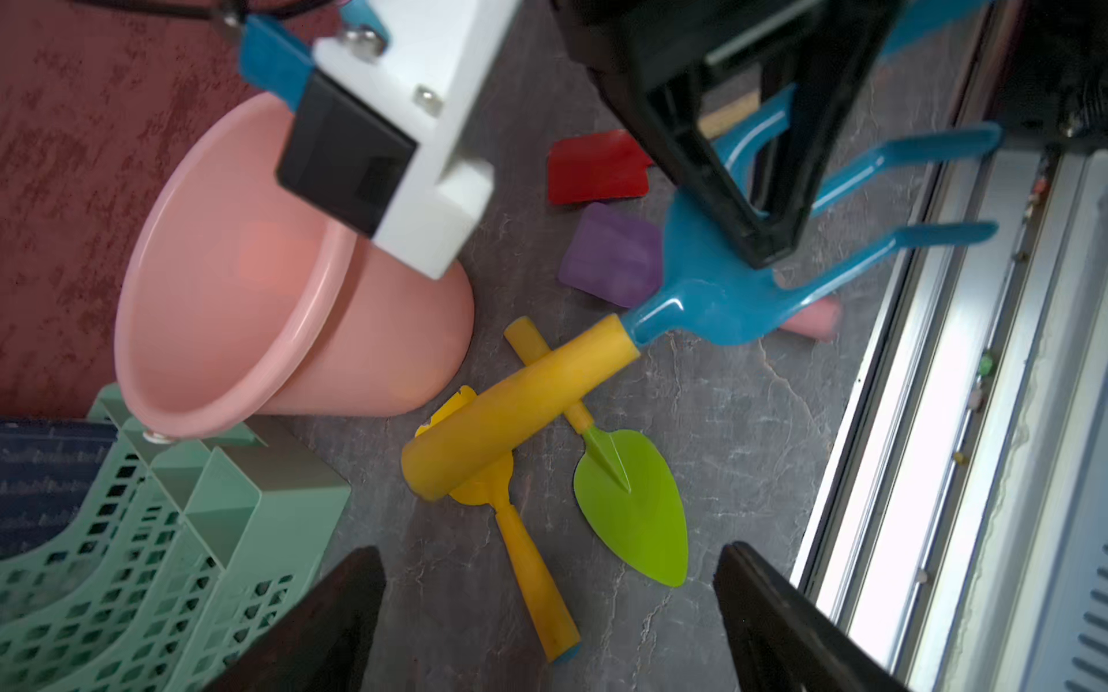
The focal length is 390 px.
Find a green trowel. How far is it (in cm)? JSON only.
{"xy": [625, 486], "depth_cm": 29.0}
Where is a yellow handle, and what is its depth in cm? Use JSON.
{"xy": [525, 402], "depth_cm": 14.0}
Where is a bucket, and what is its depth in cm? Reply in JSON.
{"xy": [271, 315], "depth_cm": 34.2}
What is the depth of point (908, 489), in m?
0.23
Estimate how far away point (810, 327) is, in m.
0.25
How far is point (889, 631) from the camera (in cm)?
22.2
